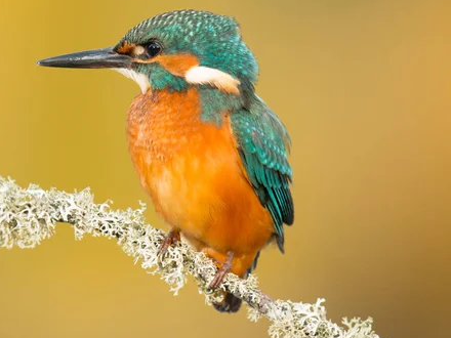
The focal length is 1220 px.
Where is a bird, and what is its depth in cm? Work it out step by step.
Position in the image: (202, 138)
Opposite edges: (155, 15), (239, 308)
Size in the image = sqrt((239 - 155)^2 + (308 - 15)^2) = 305 px
Real size ≈ 12.0 cm
Depth = focal length * real size / size in the image = 1220 * 12.0 / 305 = 48.0 cm
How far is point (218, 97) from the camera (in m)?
0.48
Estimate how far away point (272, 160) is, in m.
0.49
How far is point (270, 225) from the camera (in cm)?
49.8
